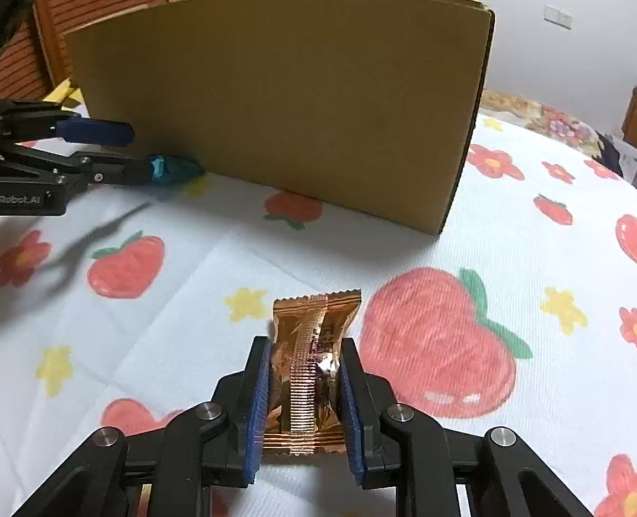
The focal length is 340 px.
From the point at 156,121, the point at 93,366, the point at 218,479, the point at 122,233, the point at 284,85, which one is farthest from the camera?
the point at 156,121

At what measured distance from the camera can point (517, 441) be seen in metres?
0.063

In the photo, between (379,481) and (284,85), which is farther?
(284,85)

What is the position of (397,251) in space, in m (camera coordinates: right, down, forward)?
(0.042, -0.004, 0.178)

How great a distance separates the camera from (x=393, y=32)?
0.114 m

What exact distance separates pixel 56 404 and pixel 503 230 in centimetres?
26.1

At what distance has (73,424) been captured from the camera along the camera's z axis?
0.347 ft

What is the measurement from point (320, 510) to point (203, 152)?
214 millimetres

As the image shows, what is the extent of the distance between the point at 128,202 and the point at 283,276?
0.430ft

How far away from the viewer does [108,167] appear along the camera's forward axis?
0.161 metres

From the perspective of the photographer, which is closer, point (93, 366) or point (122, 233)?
point (93, 366)

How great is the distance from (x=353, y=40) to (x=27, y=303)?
225mm

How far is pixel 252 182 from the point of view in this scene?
8.59 inches

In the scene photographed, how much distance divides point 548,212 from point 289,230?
0.603ft

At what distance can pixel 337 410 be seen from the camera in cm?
10.3

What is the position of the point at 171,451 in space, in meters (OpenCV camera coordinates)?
(-0.032, 0.042, 0.061)

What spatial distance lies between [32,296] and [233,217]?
137 mm

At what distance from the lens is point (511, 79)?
157.3 cm

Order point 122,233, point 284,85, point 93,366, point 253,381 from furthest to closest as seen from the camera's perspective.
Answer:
point 122,233
point 284,85
point 93,366
point 253,381

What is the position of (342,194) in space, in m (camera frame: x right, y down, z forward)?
(0.014, -0.037, 0.193)

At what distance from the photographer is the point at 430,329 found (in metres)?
0.145

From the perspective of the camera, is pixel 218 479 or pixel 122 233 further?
pixel 122 233

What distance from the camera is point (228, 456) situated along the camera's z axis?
66 mm
